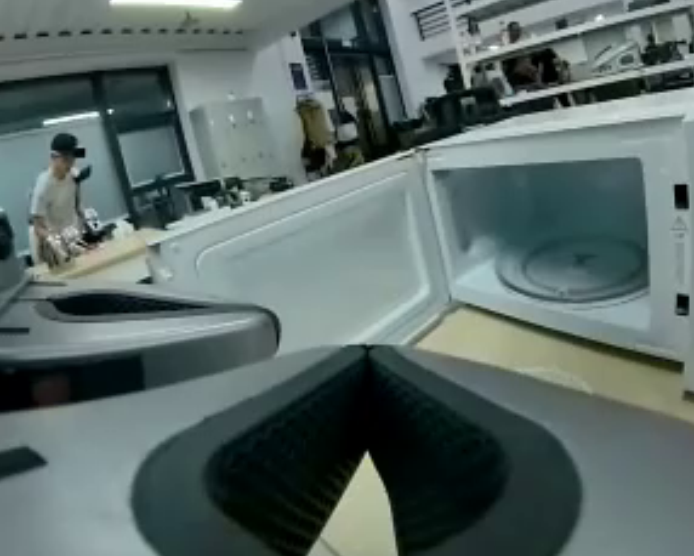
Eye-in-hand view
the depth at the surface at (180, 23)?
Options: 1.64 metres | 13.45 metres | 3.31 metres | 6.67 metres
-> 3.31 metres
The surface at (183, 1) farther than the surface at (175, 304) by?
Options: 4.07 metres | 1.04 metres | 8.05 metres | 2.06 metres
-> 2.06 metres
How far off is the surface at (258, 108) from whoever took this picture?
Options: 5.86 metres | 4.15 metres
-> 4.15 metres
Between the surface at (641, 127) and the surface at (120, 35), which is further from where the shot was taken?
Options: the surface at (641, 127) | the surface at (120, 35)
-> the surface at (120, 35)
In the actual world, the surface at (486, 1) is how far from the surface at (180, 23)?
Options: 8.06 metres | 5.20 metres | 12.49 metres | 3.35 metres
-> 3.35 metres
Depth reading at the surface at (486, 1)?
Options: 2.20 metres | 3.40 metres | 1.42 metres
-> 2.20 metres
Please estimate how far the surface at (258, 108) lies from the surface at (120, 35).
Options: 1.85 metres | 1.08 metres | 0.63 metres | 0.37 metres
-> 1.85 metres
